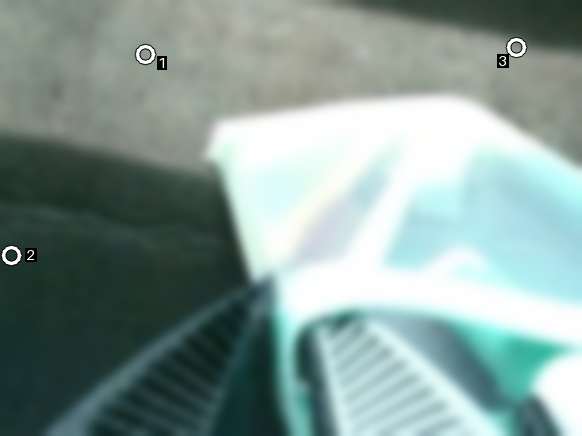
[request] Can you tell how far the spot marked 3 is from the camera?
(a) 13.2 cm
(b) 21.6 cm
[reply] b
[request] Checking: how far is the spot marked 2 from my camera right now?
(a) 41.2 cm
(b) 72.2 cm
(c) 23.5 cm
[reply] c
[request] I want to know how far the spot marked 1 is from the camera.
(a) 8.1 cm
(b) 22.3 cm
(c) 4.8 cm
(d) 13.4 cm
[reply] b
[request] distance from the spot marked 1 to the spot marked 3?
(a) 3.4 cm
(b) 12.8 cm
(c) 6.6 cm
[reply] b
